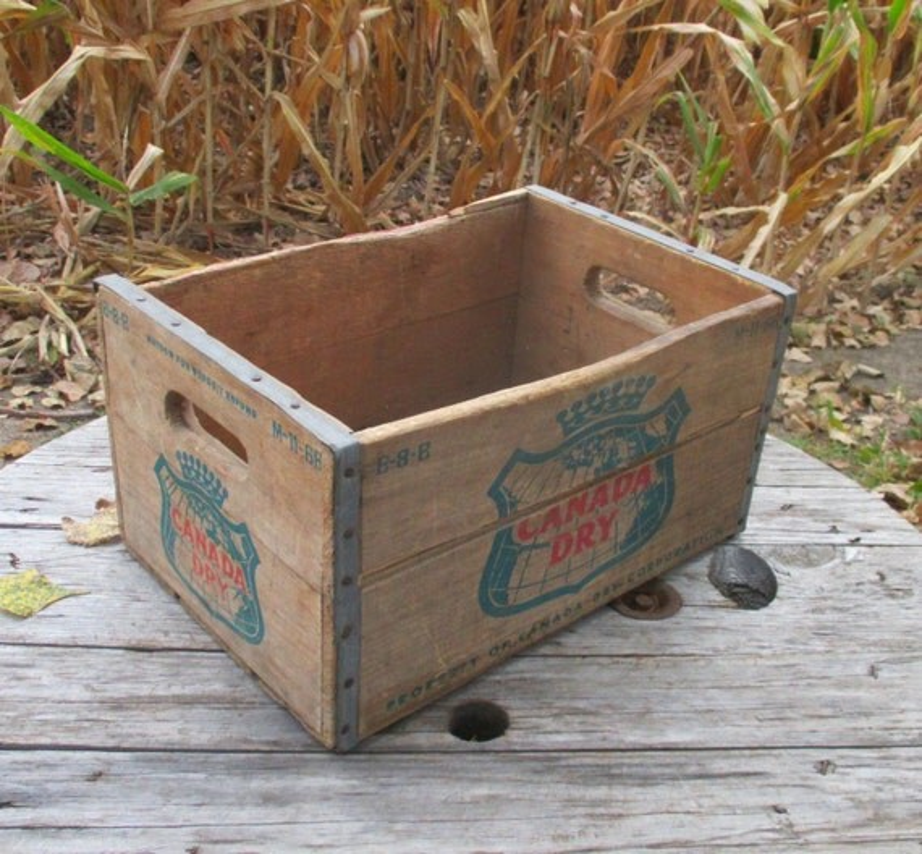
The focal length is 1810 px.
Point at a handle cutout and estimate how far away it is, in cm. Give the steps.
Pixel: (201, 424)
Edge pixels: (164, 400), (248, 456)
Size in the image = sqrt((248 - 164)^2 + (456 - 400)^2) = 101 px
Physical size ≈ 7.3 cm
Distance from the camera = focal length * physical size / size in the image = 1810 * 7.3 / 101 = 130.8 cm
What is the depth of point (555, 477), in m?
1.276
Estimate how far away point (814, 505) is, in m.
1.540
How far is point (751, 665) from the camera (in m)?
1.322
